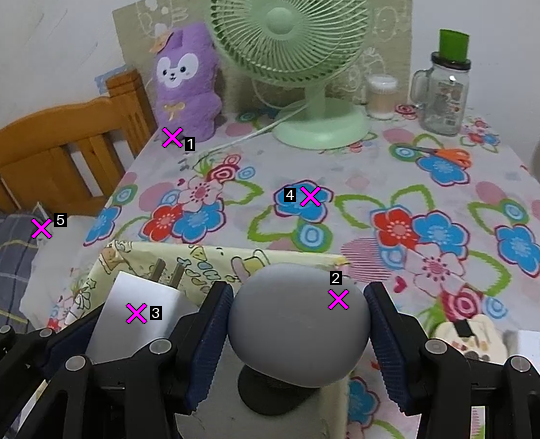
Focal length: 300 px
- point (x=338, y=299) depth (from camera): 103 millimetres
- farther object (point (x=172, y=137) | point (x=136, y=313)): point (x=172, y=137)
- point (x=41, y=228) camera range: 566 millimetres
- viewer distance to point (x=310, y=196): 377 millimetres
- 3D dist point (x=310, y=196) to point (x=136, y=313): 292 millimetres
